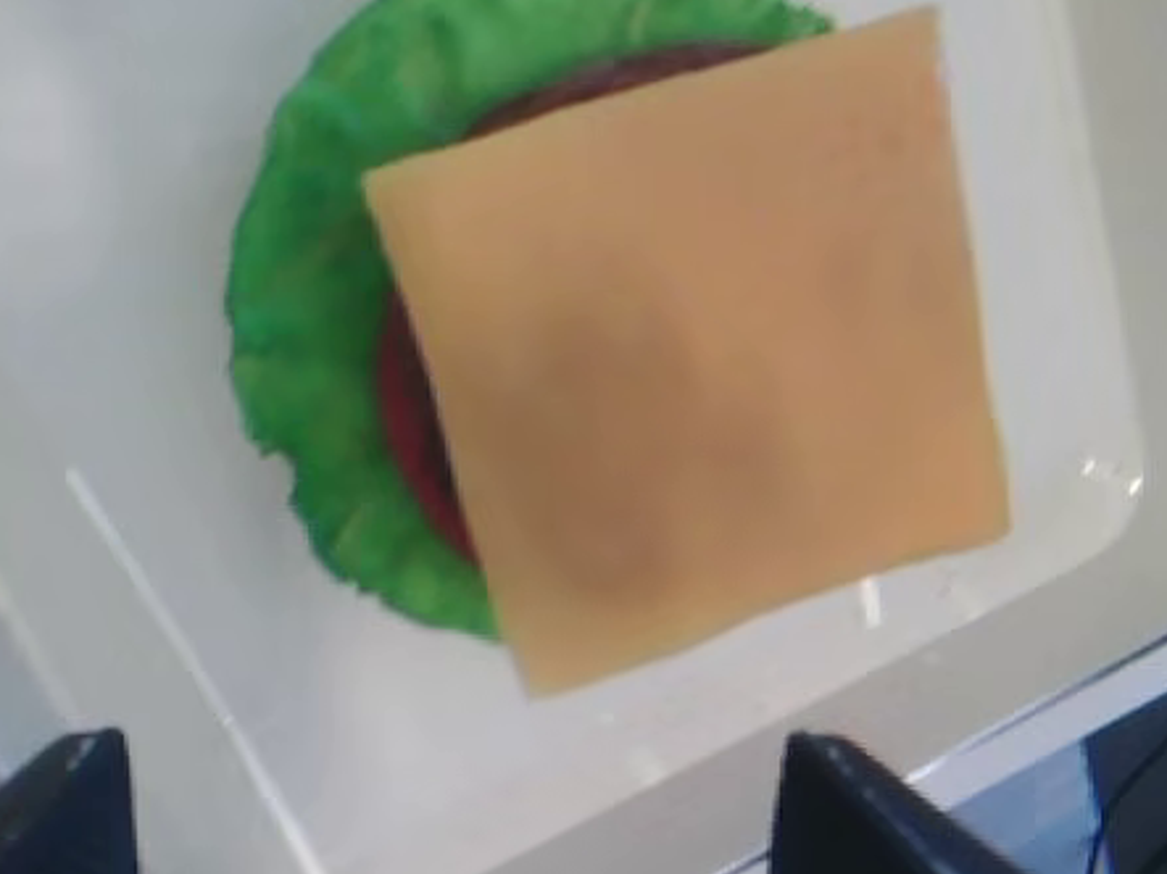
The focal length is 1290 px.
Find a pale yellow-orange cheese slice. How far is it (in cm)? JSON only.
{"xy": [694, 293], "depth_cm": 18.4}
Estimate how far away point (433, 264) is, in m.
0.175
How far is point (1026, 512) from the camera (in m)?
0.285
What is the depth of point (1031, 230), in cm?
26.4
